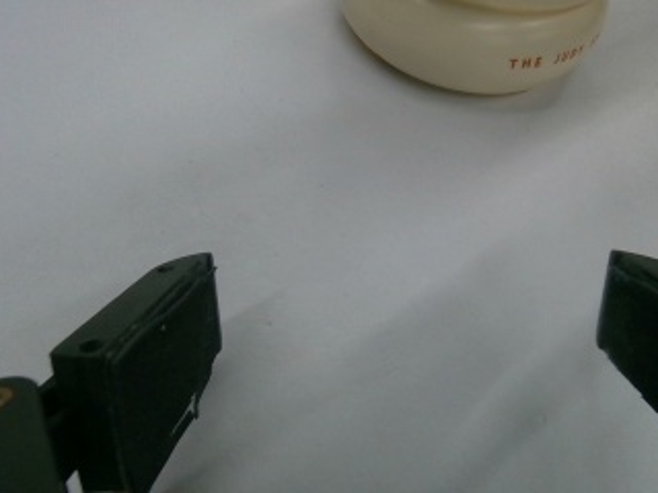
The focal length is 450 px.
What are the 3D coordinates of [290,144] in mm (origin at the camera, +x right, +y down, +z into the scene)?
(-12, -33, 148)

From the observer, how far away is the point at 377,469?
10.1cm

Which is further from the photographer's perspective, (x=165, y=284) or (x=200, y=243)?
(x=200, y=243)

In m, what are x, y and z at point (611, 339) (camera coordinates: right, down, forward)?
(0.055, 0.018, 0.083)

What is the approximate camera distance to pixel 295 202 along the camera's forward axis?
136 millimetres

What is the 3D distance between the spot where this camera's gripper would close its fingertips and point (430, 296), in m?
0.016

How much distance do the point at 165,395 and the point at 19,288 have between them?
7.1 centimetres

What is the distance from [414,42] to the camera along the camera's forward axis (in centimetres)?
14.4

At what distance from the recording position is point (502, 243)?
133 mm

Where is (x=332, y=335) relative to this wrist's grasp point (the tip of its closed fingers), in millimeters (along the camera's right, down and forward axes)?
(-17, 16, 4)

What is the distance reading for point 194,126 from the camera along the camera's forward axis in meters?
0.149

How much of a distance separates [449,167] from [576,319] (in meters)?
0.061

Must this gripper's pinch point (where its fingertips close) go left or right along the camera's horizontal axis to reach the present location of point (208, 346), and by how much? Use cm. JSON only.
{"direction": "left", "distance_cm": 4.2}

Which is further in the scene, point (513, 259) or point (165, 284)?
point (513, 259)

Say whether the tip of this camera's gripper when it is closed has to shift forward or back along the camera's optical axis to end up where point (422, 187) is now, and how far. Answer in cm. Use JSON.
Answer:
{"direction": "forward", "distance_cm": 2.9}

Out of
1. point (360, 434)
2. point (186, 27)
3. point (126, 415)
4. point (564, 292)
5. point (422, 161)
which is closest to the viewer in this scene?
point (126, 415)

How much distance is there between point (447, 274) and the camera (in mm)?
127

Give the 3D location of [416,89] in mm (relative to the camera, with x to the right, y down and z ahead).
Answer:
(33, -59, 164)

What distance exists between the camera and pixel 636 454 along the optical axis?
0.340 ft

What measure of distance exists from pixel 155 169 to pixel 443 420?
109mm

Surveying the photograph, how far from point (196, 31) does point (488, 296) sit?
0.144 m

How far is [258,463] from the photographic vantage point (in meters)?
0.101

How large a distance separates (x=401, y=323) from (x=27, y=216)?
10.8 centimetres

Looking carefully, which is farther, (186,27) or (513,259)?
(186,27)

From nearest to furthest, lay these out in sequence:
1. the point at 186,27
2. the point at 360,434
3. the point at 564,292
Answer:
the point at 360,434 < the point at 564,292 < the point at 186,27

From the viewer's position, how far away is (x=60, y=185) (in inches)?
5.34

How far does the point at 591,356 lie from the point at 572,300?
0.016 metres
